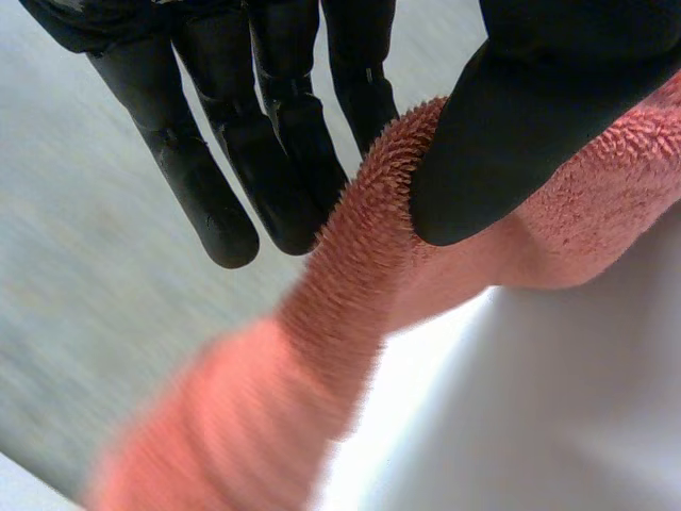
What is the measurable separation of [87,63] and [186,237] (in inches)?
11.44

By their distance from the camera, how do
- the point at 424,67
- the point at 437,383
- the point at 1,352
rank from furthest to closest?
1. the point at 424,67
2. the point at 1,352
3. the point at 437,383

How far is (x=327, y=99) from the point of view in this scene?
67.5cm

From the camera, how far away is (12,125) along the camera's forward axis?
0.581 metres

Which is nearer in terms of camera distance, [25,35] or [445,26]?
[25,35]

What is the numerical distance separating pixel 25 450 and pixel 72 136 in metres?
0.446

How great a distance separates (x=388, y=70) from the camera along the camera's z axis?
698 mm

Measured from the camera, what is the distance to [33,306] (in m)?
0.581

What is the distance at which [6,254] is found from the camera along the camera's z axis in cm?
57.6

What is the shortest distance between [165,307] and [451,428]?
1.458 ft

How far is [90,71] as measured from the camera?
0.605 metres

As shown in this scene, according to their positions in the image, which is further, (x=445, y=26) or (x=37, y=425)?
(x=445, y=26)

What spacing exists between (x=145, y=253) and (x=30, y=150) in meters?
0.212

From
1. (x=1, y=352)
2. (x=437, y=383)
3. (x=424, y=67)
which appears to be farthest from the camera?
(x=424, y=67)

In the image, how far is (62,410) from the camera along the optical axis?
584mm

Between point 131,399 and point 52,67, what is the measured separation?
1.615ft

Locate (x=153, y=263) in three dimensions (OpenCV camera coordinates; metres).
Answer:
(-0.277, 0.007, 0.615)

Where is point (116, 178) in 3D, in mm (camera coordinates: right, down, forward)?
(-330, -118, 608)

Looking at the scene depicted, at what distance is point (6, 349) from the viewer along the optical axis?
57.3 cm

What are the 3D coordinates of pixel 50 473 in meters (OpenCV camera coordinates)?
(-0.407, 0.300, 0.579)

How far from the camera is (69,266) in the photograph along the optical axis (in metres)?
0.591

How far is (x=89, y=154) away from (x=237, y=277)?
0.906ft
